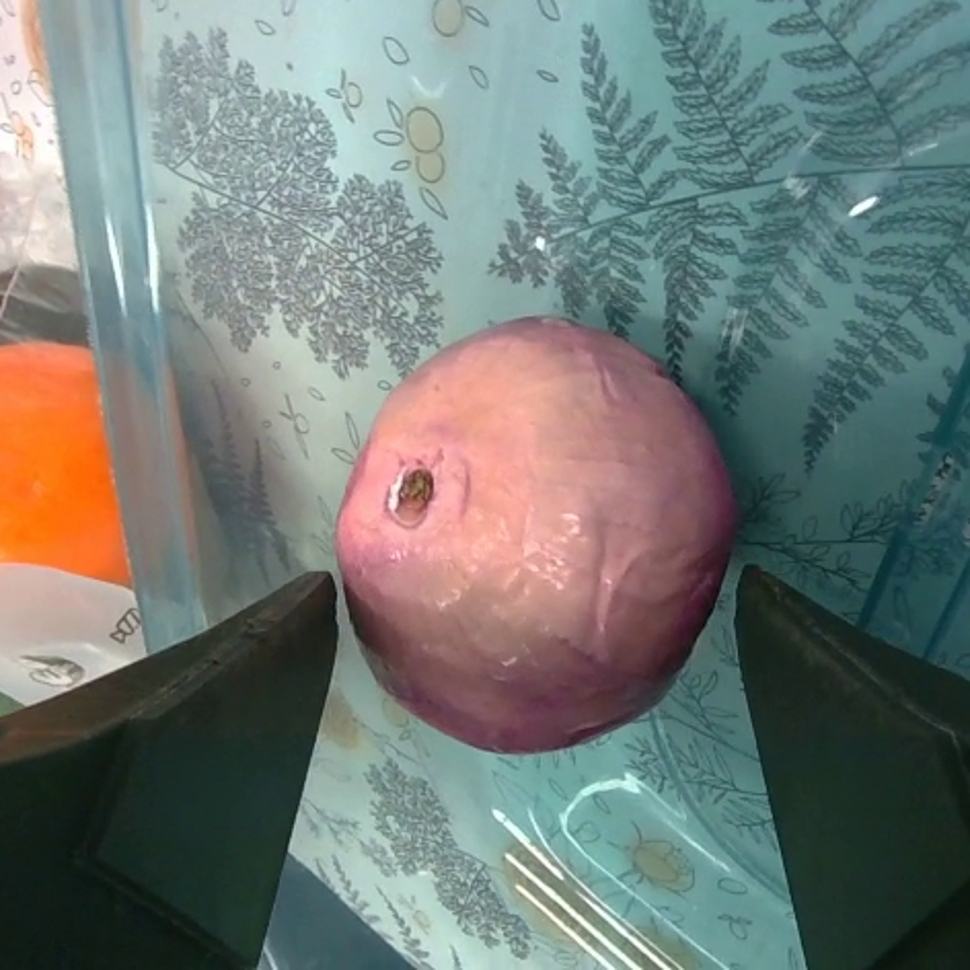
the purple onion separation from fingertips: 38 millimetres.
